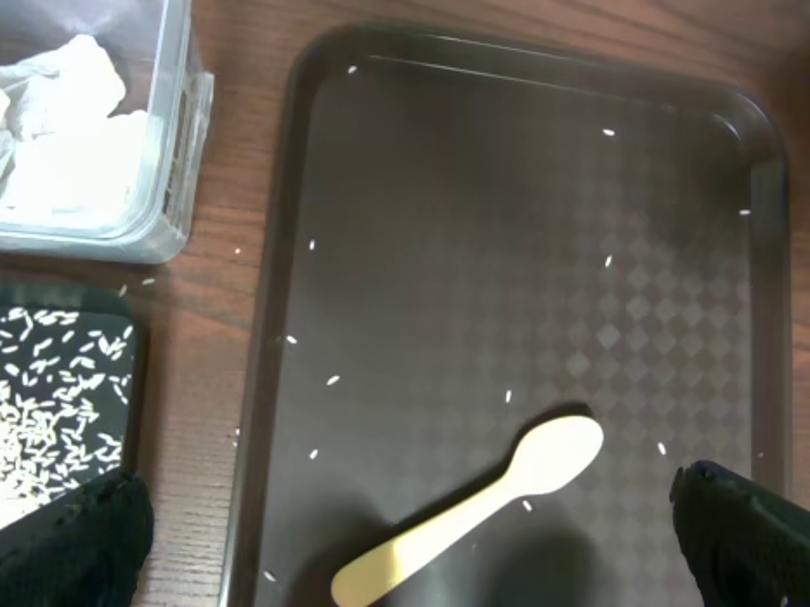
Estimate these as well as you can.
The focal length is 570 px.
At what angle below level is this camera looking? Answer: 79 degrees
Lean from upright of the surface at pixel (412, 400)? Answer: 89 degrees
